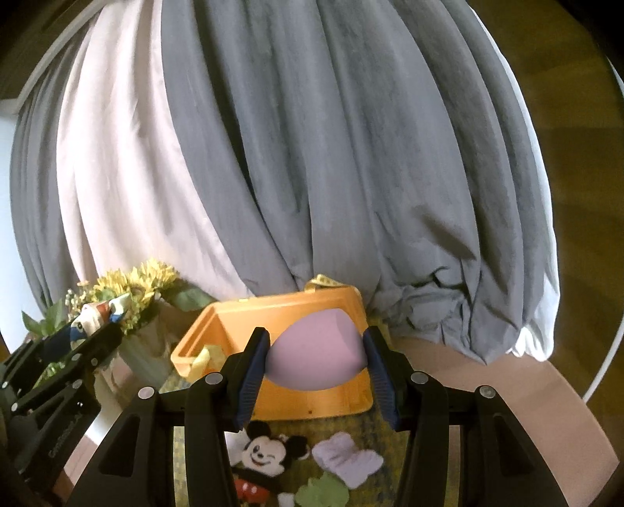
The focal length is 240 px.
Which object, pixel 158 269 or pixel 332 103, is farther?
pixel 158 269

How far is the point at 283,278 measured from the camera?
0.483 meters

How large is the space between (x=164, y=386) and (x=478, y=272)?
2.193 feet

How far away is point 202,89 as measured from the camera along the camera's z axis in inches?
12.19

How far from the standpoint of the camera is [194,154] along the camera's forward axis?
0.399m

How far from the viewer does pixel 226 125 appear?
36.8cm

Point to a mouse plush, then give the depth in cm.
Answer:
[265,460], 21.9 cm

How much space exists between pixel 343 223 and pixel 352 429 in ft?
1.120

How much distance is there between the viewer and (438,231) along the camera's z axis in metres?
0.387

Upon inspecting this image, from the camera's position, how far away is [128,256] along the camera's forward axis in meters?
0.444

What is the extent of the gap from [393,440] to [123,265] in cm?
64.1

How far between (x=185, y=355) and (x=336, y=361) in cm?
31.5

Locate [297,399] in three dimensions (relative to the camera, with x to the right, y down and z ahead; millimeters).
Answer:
(-29, 210, 342)

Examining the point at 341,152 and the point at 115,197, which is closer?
the point at 341,152

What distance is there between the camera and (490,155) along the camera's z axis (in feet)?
0.828

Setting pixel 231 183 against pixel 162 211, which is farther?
pixel 162 211

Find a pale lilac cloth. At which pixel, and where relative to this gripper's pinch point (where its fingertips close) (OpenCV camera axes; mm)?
(347,458), offset (36, 184, 82)

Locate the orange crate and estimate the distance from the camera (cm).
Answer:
(285, 316), 45.4 cm

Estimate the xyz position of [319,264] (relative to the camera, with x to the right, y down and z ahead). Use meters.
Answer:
(0.007, -0.007, 0.463)

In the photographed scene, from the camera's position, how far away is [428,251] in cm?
44.2
